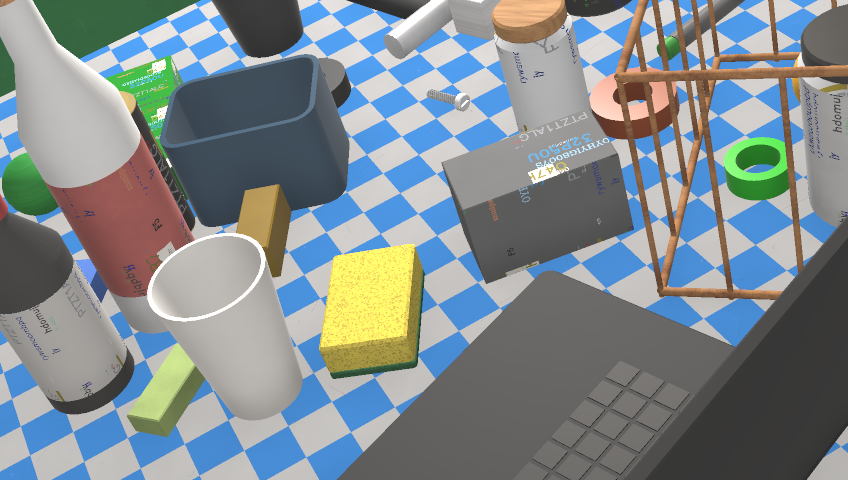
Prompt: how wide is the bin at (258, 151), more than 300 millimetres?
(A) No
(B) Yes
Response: (A)

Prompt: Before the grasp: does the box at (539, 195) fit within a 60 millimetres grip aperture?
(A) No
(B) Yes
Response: (A)

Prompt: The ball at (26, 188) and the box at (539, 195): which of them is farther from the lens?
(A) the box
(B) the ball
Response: (B)

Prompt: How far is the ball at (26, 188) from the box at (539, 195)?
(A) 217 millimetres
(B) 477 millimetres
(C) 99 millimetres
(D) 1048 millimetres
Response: (B)

